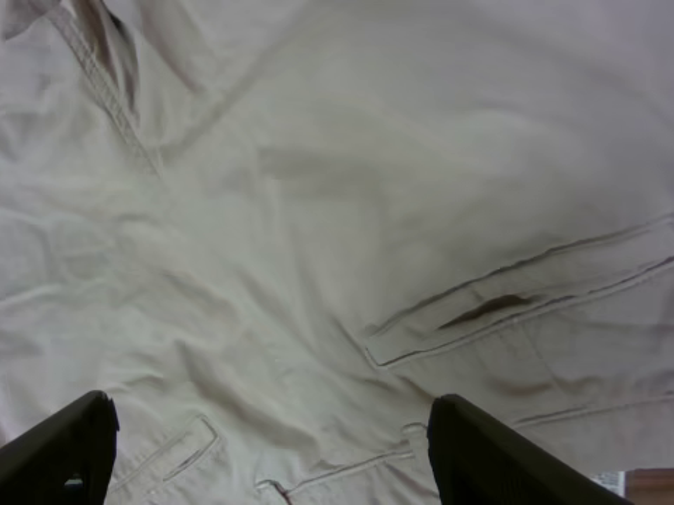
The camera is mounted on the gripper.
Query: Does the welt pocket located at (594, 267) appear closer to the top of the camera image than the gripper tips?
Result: Yes.
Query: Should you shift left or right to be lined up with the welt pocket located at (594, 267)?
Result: I'd say right.
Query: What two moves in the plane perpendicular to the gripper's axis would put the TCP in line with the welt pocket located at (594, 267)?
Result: Move the gripper 0.153 meters to the right and 0.025 meters down.
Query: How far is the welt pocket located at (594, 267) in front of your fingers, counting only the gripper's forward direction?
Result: Still 0.122 meters.
